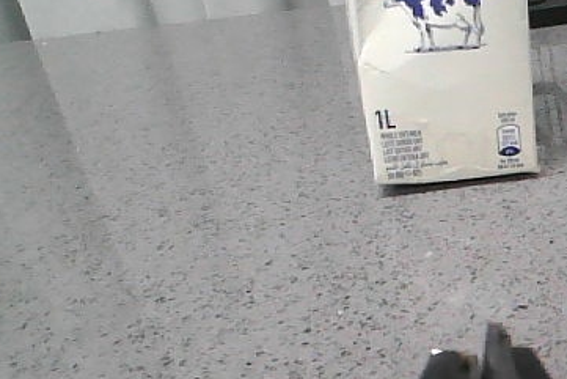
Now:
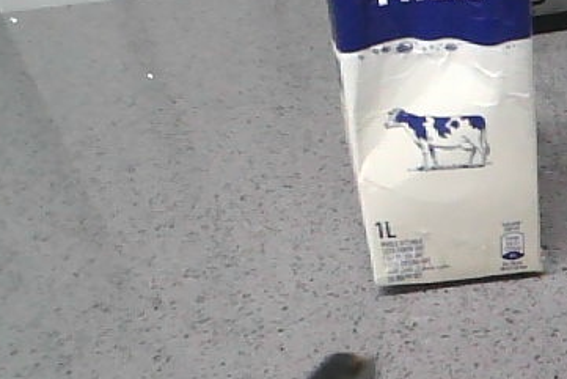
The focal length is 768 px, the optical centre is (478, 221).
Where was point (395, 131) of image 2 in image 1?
[393, 10]
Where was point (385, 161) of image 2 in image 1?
[384, 43]
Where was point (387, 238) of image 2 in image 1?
[386, 129]
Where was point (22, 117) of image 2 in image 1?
[45, 101]
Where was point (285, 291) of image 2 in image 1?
[287, 199]
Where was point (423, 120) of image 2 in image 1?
out of view
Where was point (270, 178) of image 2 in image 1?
[278, 129]
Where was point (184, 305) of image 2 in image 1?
[188, 212]
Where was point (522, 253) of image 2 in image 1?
[518, 149]
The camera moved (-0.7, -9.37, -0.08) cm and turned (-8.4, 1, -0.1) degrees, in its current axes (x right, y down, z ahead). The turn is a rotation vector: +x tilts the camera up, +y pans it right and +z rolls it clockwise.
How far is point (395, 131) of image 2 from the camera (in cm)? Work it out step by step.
Match in image 1: (393, 10)
Lens distortion: small
With the camera's turn undone = (393, 10) rotated by (8.4, -1, 0.1) degrees = (375, -118)
Shift in y = -118 - 131 = -249 px
Pixels from centre = -118 - 221 = -339 px
Depth = (focal length × move down - pixels from centre × move ahead) / shift = (768 × (-9.37) - (-339) × (-0.08)) / (-249) = (-7196.16 - 27.12) / (-249) = -7223.28 / (-249) = 29.0 cm
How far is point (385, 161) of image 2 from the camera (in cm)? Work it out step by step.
Match in image 1: (384, 43)
Lens distortion: small
With the camera's turn undone = (384, 43) rotated by (8.4, -1, 0.1) degrees = (366, -82)
Shift in y = -82 - 161 = -243 px
Pixels from centre = -82 - 221 = -303 px
Depth = (focal length × move down - pixels from centre × move ahead) / shift = (768 × (-9.37) - (-303) × (-0.08)) / (-243) = (-7196.16 - 24.24) / (-243) = -7220.4 / (-243) = 29.7 cm
